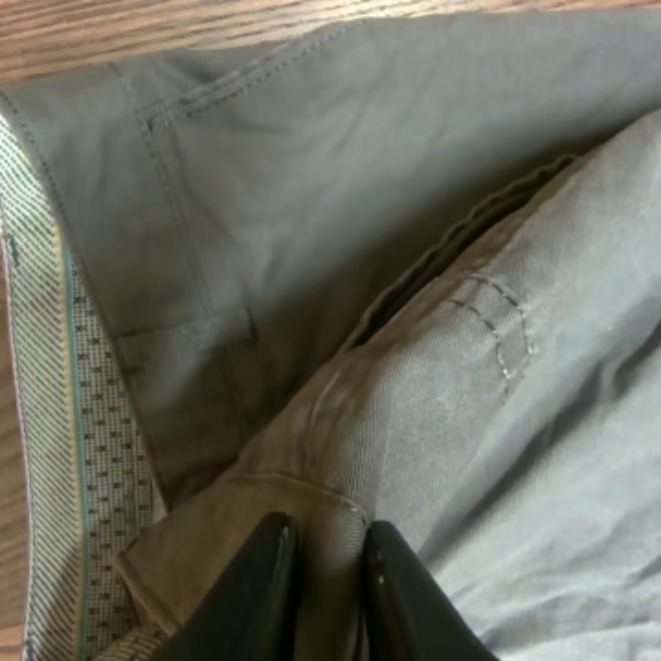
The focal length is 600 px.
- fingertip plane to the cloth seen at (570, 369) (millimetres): 114
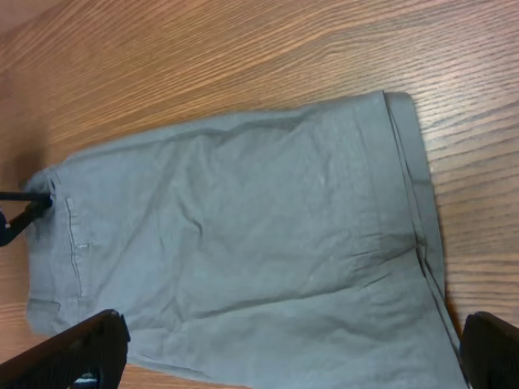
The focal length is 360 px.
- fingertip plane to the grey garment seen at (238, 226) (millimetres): 266
